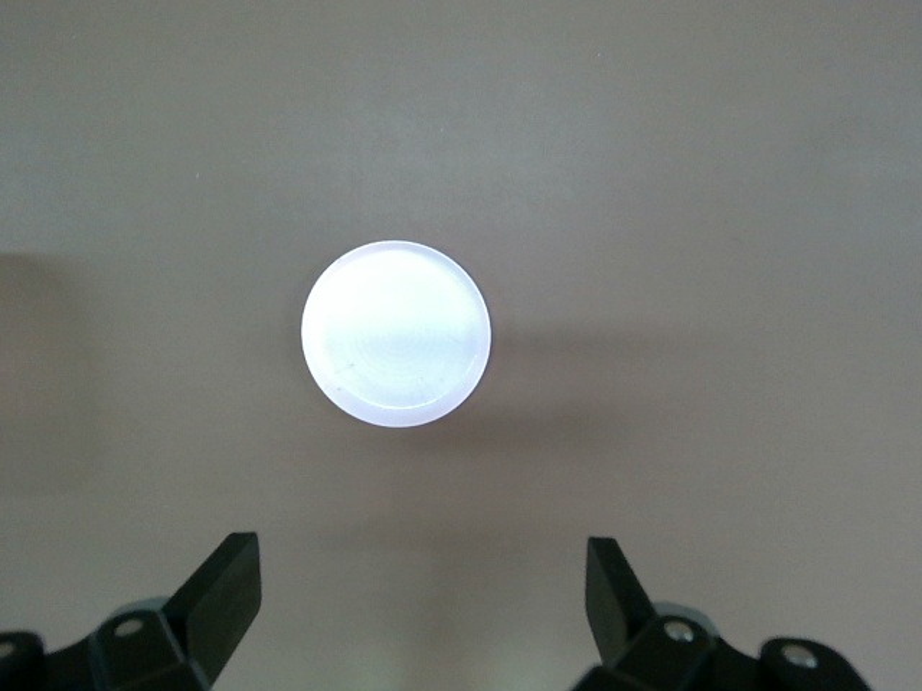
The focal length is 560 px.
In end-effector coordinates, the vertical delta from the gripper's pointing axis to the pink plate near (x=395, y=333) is 2.9 centimeters up.
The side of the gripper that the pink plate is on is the left.
